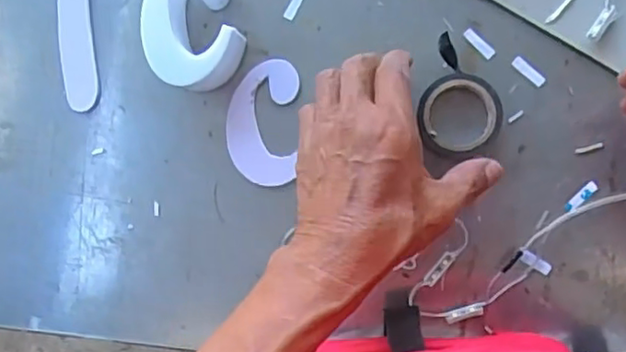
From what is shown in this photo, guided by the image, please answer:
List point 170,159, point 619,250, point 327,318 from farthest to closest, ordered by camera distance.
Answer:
point 170,159 → point 619,250 → point 327,318

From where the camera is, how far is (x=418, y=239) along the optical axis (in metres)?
0.359

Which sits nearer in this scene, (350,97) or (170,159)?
(350,97)

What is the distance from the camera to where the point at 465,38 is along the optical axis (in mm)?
450

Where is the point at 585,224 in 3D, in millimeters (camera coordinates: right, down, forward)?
(186, 33, 437)

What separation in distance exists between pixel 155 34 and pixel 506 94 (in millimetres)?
247

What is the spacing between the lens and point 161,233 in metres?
0.480

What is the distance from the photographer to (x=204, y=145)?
0.474 meters

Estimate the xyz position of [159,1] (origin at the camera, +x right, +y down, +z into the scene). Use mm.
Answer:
(-104, -118, 434)

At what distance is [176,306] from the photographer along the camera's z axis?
476 mm

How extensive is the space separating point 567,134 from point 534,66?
0.172ft

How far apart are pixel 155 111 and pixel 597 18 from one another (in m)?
0.319

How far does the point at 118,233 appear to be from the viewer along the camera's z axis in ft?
1.579

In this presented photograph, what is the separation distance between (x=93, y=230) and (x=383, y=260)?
0.247 meters

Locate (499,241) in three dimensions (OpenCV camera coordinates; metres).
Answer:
(0.130, 0.046, 0.445)

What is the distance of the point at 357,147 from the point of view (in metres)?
0.359

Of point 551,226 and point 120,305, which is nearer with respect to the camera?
point 551,226

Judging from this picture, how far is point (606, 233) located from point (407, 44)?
7.42 inches

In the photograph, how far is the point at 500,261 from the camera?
17.48 inches

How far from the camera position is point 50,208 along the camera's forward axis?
49.1 cm

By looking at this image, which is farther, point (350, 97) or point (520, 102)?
point (520, 102)

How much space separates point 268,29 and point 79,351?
1.044m

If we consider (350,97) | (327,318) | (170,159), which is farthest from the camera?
(170,159)
